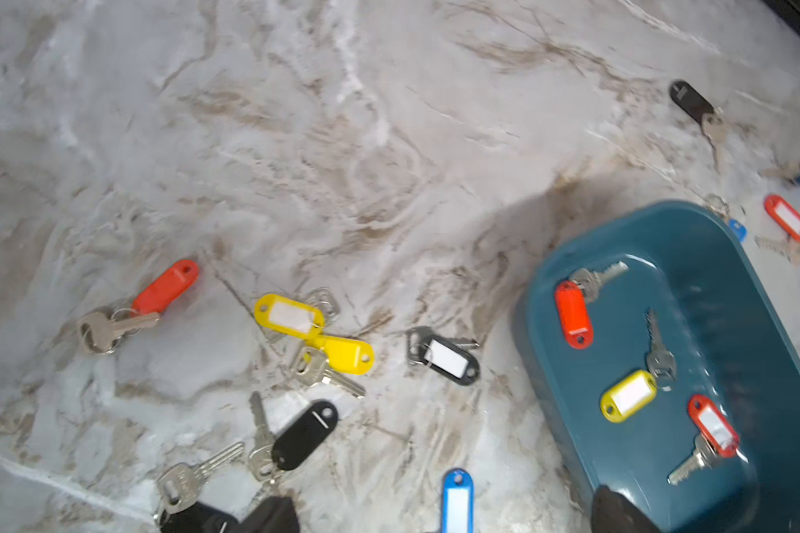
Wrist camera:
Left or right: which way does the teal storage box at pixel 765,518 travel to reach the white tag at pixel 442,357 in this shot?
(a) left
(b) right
(a)
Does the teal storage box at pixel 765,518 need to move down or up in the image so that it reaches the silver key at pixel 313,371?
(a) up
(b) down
(a)
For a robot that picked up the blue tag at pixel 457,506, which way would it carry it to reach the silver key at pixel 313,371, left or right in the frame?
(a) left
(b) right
(a)
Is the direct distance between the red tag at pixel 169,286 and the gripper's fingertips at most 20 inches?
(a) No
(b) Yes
(b)
